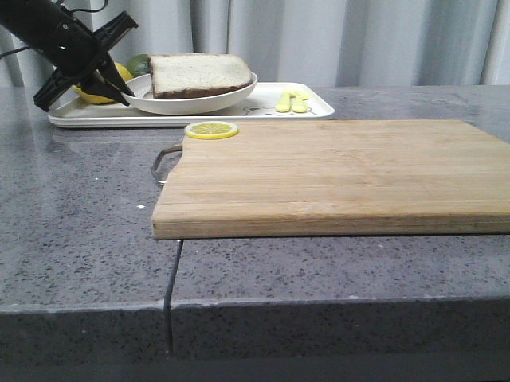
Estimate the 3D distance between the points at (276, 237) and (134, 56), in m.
0.707
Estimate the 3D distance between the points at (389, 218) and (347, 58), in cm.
63.8
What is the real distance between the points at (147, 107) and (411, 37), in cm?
57.0
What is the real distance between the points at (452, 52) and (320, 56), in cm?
29.1
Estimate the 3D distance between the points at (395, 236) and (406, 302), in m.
0.060
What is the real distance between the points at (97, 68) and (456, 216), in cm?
44.1
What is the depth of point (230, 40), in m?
0.759
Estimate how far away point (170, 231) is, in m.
0.256
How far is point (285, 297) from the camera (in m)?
0.207
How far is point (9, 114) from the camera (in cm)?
79.0
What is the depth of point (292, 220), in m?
0.256
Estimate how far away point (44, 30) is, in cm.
43.0
